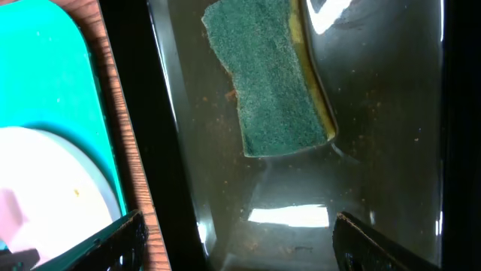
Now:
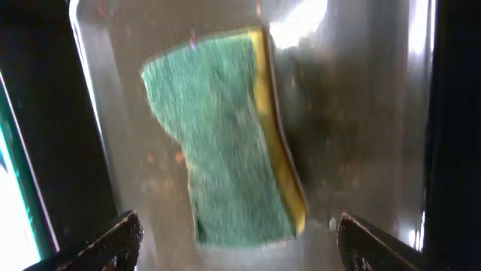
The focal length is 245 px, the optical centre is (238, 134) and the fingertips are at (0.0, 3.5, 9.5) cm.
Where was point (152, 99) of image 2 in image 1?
[210, 35]
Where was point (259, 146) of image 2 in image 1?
[294, 68]
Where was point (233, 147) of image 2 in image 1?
[274, 69]
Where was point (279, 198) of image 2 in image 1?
[312, 109]
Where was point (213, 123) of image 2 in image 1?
[257, 48]
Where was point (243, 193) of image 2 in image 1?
[282, 105]
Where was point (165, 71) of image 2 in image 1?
[220, 12]
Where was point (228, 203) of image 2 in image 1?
[271, 115]
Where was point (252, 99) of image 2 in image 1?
[287, 27]
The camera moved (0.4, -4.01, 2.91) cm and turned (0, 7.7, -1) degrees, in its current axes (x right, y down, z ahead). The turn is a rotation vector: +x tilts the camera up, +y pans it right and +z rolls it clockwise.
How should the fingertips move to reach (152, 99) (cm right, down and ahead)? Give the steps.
In image 1: (210, 35)
Lens distortion: small
Without the rotation = (210, 35) rotated by (0, -7.7, 1) degrees = (178, 32)
Shift in y = 32 − 99 = -67 px
Pixels from centre = 32 − 134 = -102 px
Depth = (focal length × move down − pixels from centre × move ahead) / shift = (245 × (-4.01) − (-102) × 2.91) / (-67) = (-982.45 − (-296.82)) / (-67) = -685.63 / (-67) = 10.2 cm
Right of the camera = (x − centre x) × depth / focal length = (152 − 238) × 10.2 / 245 = -3.6 cm
Down from the camera = (y − centre y) × depth / focal length = (99 − 134) × 10.2 / 245 = -1.5 cm
From the fingertips = (right, down, depth) − fingertips = (-3.6, -1.5, 10.2) − (0.0, 3.5, 9.5) = (-3.6, -5.0, 0.7) cm
Between the fingers? no
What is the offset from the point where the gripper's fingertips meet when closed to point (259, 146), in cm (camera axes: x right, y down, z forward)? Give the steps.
In image 1: (294, 68)
Lens distortion: small
Without the rotation = (294, 68) rotated by (0, -7.7, 1) degrees = (261, 70)
Shift in y = 70 − 146 = -76 px
Pixels from centre = 70 − 134 = -64 px
Depth = (focal length × move down − pixels from centre × move ahead) / shift = (245 × (-4.01) − (-64) × 2.91) / (-76) = (-982.45 − (-186.24)) / (-76) = -796.21 / (-76) = 10.5 cm
Right of the camera = (x − centre x) × depth / focal length = (259 − 238) × 10.5 / 245 = 0.9 cm
Down from the camera = (y − centre y) × depth / focal length = (146 − 134) × 10.5 / 245 = 0.5 cm
From the fingertips = (right, down, depth) − fingertips = (0.9, 0.5, 10.5) − (0.0, 3.5, 9.5) = (0.9, -3.0, 1.0) cm
Between the fingers? no
